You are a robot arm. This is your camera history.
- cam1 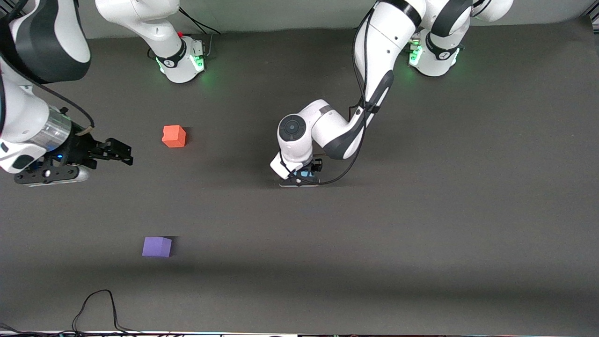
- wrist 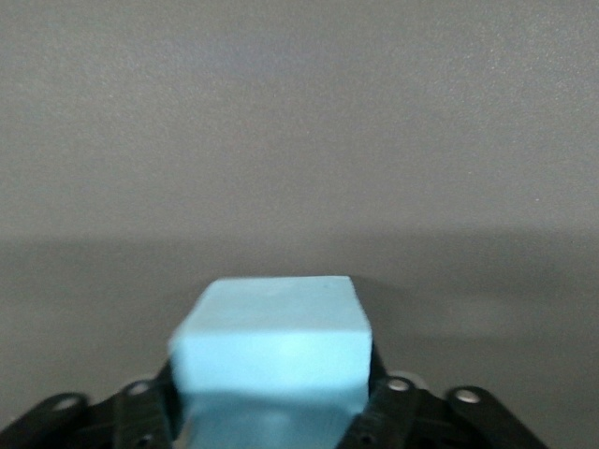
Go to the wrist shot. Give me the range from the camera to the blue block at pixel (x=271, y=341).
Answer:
11.2 cm
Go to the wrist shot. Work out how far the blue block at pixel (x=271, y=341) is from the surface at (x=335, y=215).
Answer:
8.2 cm
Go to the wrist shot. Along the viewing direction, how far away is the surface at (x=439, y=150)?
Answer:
17.0 cm
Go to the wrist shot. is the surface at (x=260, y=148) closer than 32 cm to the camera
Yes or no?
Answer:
Yes
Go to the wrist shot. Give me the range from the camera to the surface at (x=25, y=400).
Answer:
19.8 cm
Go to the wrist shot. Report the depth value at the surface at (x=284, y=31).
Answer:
16.6 cm
